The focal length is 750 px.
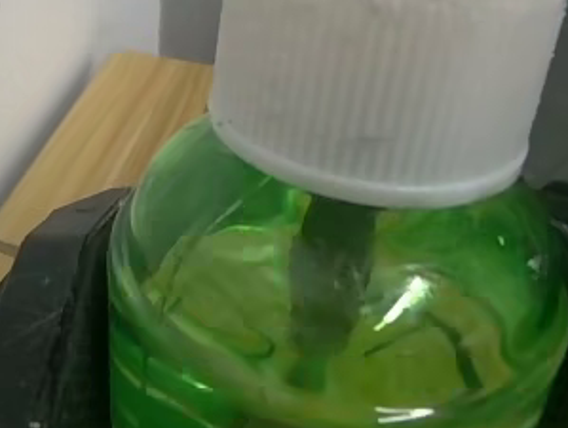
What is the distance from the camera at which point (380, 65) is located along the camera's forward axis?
0.180 ft

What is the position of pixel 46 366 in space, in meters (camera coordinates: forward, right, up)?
(0.062, -0.020, -0.012)

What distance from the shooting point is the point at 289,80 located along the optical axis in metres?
0.057

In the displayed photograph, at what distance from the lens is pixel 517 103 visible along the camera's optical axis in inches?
2.34

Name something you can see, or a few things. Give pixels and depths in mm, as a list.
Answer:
- green liquid bottle [340,411]: 64 mm

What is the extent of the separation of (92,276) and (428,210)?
32 mm

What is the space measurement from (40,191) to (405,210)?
17.17 inches

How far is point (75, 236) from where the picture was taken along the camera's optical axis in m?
0.075

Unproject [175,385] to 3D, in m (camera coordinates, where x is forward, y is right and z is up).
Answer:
(0.067, -0.010, -0.015)

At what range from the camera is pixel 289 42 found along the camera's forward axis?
0.056 m

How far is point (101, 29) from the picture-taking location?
57.9cm

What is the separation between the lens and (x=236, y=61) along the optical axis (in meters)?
0.060

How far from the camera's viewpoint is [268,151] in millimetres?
60
